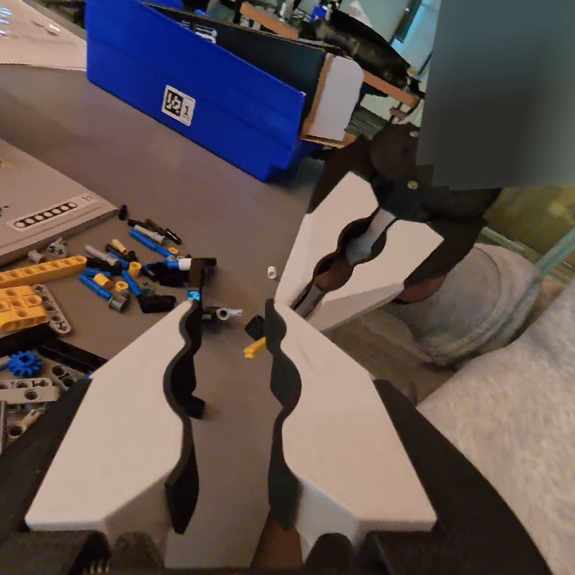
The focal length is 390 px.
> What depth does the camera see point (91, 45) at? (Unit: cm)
47.5cm
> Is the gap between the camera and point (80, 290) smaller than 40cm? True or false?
True
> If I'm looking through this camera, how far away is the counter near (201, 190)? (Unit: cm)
40.0cm
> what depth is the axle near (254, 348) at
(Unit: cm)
14.3cm
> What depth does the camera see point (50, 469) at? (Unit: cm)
6.2cm
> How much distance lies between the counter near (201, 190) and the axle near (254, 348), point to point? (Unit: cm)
29.4cm
